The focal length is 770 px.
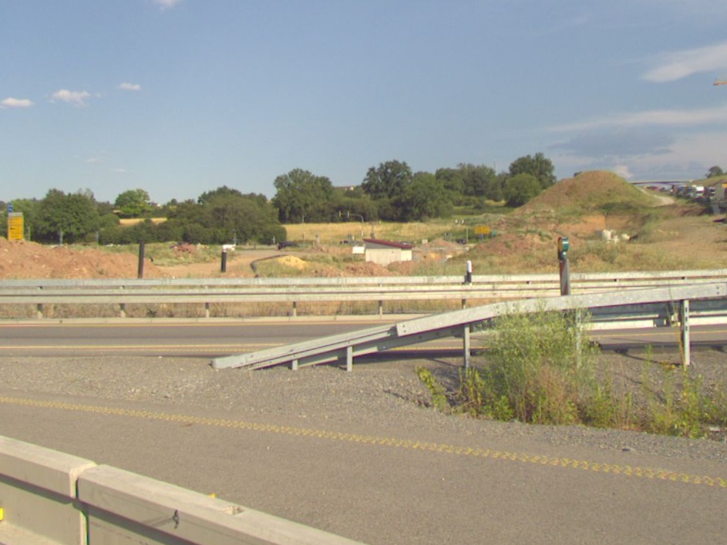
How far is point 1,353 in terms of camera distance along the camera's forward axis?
10.8m

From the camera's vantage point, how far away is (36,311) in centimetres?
2040

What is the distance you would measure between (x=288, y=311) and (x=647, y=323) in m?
11.2

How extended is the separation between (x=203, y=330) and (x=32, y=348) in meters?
3.96

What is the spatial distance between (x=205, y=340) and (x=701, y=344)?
768 cm

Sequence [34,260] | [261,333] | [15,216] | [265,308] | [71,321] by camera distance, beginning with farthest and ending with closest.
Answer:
[15,216], [34,260], [265,308], [71,321], [261,333]

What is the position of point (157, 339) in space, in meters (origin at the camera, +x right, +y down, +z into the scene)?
(-3.62, 1.13, 13.45)

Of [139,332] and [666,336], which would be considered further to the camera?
[139,332]

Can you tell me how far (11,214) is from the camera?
76817 mm

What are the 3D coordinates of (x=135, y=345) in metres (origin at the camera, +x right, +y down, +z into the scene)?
(-3.59, 1.12, 12.04)

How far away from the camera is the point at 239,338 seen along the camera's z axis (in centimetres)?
1370

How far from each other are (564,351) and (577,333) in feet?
1.05

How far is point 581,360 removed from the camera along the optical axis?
26.0 ft

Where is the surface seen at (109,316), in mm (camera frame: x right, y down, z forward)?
(-6602, 1098, 19787)

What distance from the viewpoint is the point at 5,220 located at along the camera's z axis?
7713 centimetres

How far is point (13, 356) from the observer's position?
34.7 feet

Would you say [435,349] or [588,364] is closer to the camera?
[588,364]

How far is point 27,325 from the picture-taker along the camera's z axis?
1667cm

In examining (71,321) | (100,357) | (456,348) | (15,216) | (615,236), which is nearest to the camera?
(100,357)

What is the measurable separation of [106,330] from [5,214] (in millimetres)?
69734

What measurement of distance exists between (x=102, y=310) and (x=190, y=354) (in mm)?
11227

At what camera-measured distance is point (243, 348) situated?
11.3 meters

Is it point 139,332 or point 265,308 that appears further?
point 265,308
